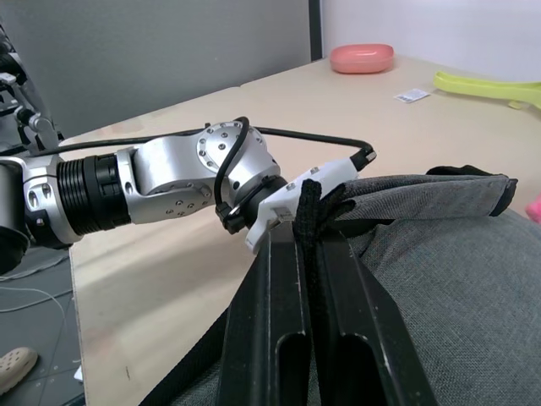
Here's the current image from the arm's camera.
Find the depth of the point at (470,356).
11 cm.
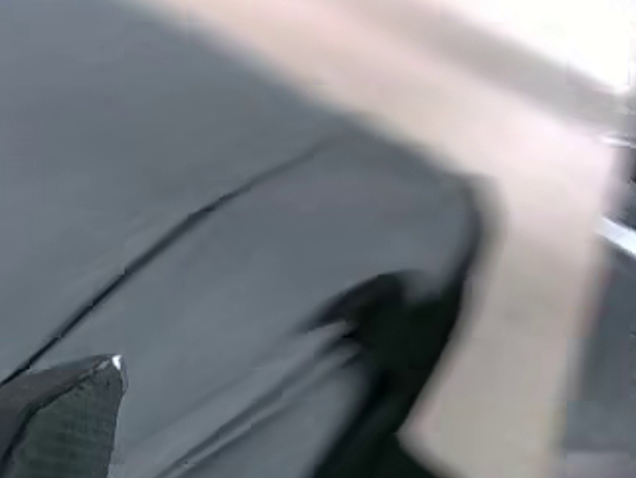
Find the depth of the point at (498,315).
33 cm.
